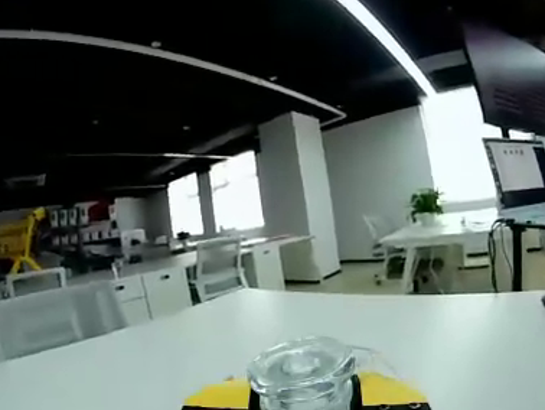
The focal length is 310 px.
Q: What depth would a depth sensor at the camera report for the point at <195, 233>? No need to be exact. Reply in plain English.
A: The point at <195, 233> lies at roughly 5.9 m from the camera.
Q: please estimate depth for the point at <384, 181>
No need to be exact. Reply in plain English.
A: From the lens, the point at <384, 181> is about 4.9 m away.
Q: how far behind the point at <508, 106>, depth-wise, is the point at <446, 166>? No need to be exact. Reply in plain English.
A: How much farther the point at <446, 166> is than the point at <508, 106> from the camera: 3.6 m.
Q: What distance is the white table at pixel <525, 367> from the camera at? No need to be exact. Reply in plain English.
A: The white table at pixel <525, 367> sits 0.3 m from the camera.
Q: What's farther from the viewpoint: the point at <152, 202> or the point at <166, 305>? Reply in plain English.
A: Between the point at <152, 202> and the point at <166, 305>, the object deeper in the scene is the point at <152, 202>.
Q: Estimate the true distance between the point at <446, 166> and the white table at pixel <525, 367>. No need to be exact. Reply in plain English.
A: A straight line from the point at <446, 166> to the white table at pixel <525, 367> would be 4.6 m long.
